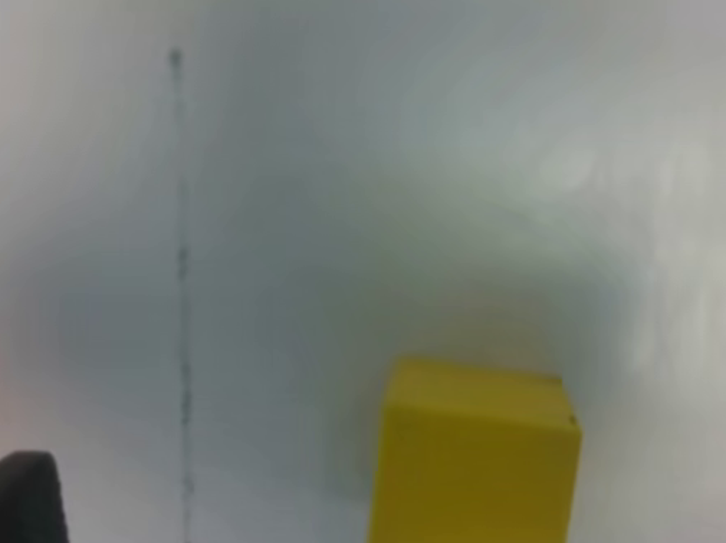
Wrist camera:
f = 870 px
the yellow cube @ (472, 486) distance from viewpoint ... 18.8 cm.
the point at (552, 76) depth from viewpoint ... 21.0 cm.
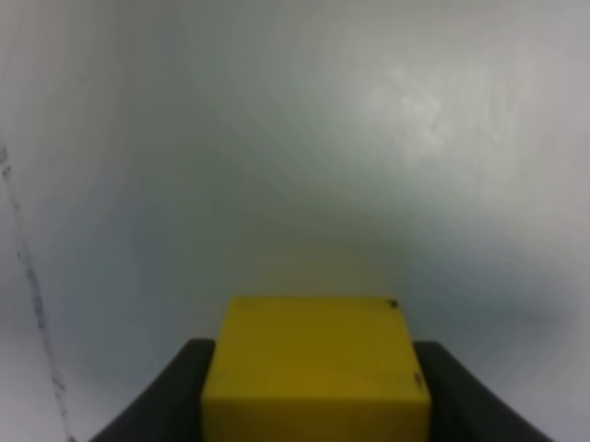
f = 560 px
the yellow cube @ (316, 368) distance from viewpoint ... 10.9 cm.
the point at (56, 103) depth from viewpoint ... 12.6 cm.
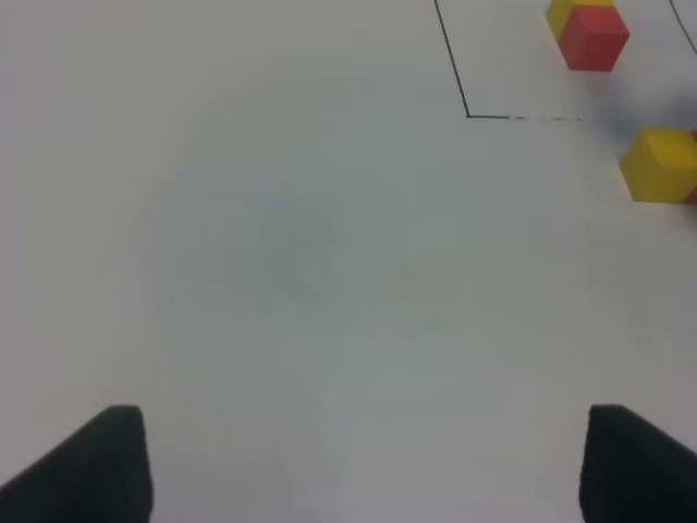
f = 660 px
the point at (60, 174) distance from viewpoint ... 45.0 cm.
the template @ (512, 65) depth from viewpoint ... 58.8 cm.
